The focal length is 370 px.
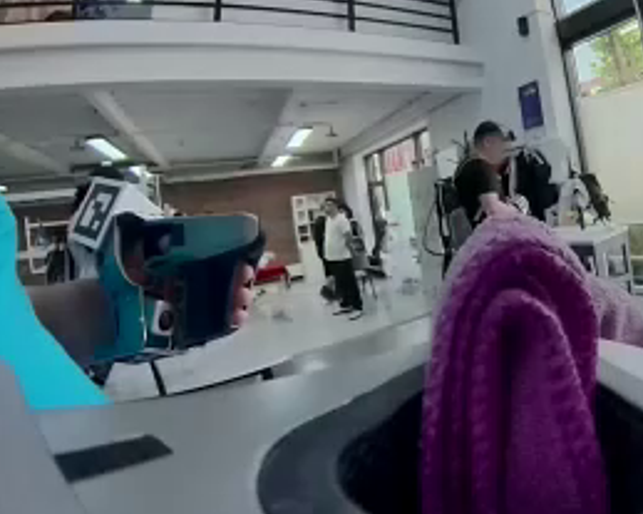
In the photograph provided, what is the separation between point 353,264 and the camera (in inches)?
222.77

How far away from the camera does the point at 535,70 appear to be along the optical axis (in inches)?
111.74

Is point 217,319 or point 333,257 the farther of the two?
point 333,257

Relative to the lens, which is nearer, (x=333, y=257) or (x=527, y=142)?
(x=527, y=142)

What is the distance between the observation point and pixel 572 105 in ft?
9.11

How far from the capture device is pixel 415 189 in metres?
4.67

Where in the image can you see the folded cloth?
(512,428)

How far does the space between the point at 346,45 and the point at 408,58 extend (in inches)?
27.07

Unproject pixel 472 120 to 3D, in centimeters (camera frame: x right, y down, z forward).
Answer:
(168.3, -158.6, 398.0)

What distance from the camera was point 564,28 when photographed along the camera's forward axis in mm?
2567

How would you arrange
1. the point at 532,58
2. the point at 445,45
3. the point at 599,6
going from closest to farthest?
the point at 599,6 < the point at 532,58 < the point at 445,45

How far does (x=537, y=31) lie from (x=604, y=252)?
232.6cm

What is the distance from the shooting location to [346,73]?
3.42 meters

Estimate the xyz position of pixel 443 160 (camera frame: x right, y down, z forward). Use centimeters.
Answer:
(129.3, -105.7, 397.7)

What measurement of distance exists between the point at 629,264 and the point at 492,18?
3045 millimetres

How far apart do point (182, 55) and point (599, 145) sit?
3.79 m

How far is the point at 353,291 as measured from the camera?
5.67m

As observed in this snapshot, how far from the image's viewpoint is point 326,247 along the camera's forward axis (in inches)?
222.66
